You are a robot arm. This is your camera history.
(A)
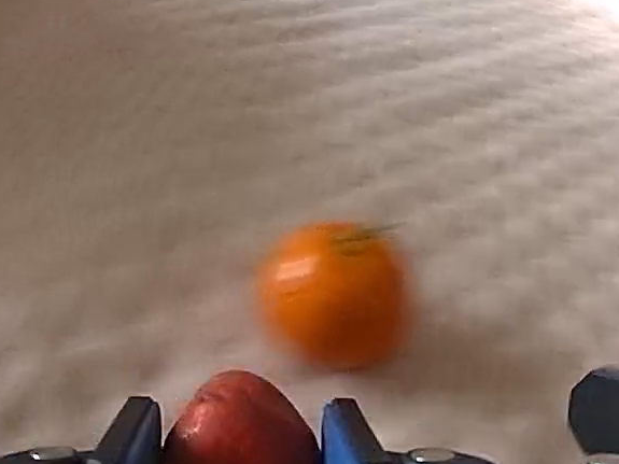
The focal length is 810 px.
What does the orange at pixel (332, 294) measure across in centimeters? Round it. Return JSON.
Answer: {"answer_cm": 4}
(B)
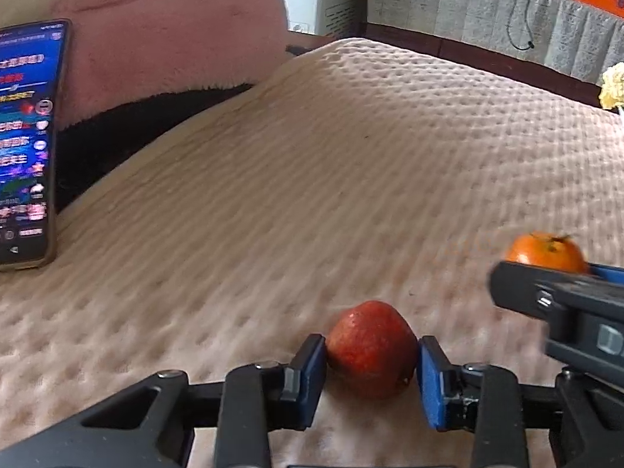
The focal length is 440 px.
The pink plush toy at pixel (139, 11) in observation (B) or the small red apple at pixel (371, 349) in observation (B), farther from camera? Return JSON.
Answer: {"answer": "pink plush toy"}
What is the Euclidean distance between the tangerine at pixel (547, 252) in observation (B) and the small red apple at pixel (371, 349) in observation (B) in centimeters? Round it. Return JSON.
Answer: {"answer_cm": 8}
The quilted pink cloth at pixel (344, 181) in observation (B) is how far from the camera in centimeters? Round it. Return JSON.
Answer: {"answer_cm": 27}
